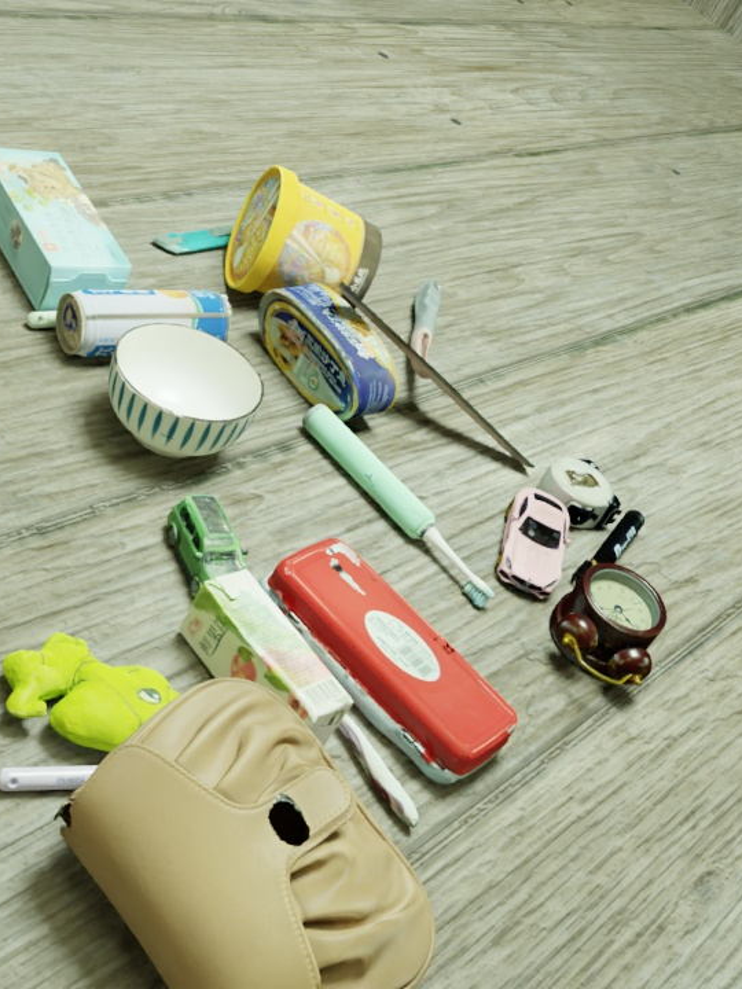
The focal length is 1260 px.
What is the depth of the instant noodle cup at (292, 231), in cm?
117.6
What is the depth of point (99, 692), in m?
0.744
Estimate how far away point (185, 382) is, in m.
0.935
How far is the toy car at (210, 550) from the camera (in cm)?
89.0
